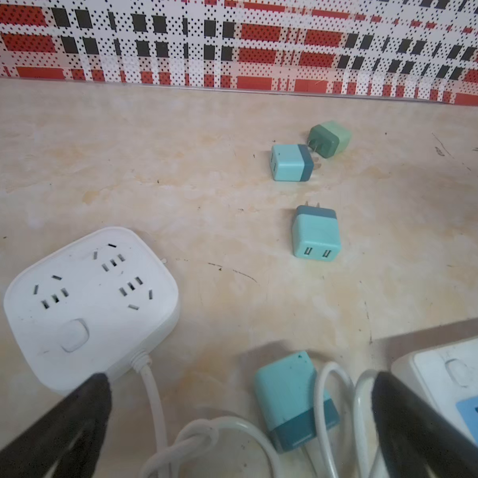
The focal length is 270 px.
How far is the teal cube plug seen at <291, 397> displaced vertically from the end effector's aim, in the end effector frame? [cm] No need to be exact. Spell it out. Down by seven centimetres
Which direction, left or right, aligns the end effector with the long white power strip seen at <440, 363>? Right
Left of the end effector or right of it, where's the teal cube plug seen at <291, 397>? Right
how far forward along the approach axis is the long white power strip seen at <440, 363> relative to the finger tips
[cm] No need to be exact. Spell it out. Seven centimetres
